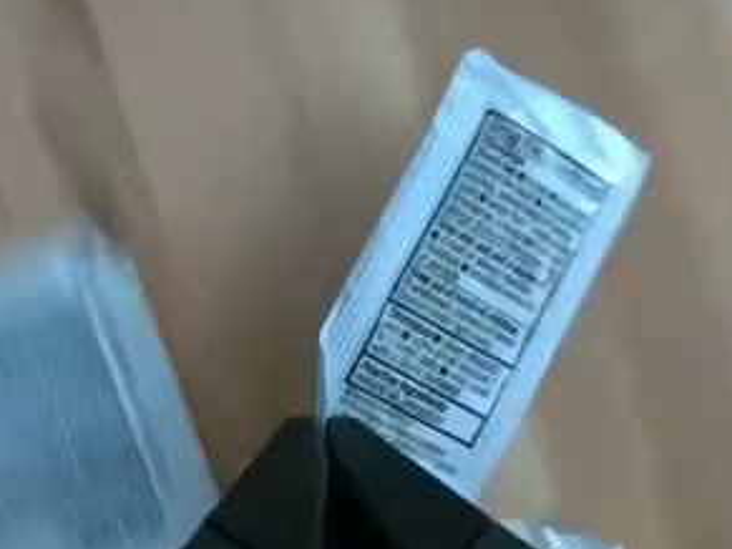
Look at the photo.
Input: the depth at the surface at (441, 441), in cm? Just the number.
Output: 11.8
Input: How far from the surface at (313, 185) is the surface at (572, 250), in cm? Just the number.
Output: 3.9
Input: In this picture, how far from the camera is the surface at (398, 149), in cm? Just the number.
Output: 12.9
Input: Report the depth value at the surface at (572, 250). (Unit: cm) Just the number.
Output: 12.3
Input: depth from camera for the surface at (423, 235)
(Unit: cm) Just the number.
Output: 11.7
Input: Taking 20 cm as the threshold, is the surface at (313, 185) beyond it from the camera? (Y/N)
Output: N
